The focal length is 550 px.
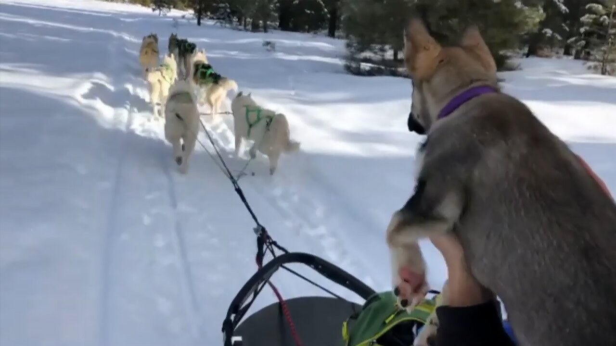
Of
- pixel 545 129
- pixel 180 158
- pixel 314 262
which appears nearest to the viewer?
pixel 545 129

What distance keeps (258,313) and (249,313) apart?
17.9 inches

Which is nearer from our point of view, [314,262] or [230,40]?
[314,262]

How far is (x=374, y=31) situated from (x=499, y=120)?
10.6 metres

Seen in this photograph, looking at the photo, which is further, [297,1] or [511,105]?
[297,1]

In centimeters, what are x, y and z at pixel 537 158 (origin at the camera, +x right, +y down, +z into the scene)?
(55, -4, 133)

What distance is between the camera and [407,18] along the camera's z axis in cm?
210

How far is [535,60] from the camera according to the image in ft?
51.0

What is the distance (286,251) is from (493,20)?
30.5ft

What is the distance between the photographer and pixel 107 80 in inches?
369

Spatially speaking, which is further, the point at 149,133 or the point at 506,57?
the point at 506,57

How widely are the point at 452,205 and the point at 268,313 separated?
169cm

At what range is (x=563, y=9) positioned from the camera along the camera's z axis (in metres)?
15.5

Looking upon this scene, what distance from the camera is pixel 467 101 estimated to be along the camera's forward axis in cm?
166

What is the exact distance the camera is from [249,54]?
15141 mm

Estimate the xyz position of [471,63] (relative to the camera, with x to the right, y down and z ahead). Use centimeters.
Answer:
(58, -39, 196)

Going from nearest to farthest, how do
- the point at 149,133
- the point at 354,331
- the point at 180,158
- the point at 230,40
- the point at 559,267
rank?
the point at 559,267 < the point at 354,331 < the point at 180,158 < the point at 149,133 < the point at 230,40

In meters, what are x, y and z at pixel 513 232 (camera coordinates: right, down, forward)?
(0.48, 0.14, 1.29)

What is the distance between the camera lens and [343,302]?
116 inches

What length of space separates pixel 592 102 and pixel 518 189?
8.96 m

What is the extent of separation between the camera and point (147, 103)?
802cm

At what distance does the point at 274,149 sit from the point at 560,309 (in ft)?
14.1

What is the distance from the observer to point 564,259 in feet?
3.95
